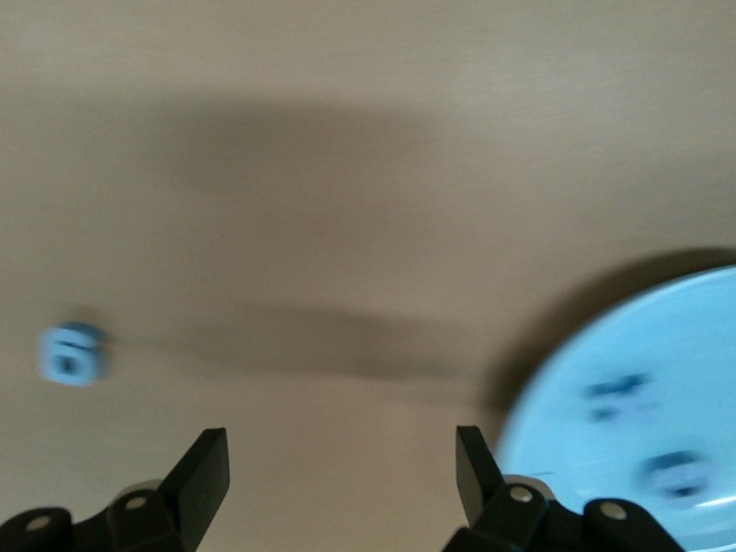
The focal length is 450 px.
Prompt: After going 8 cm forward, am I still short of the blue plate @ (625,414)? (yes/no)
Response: No

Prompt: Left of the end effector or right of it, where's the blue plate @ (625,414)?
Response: I'd say right.

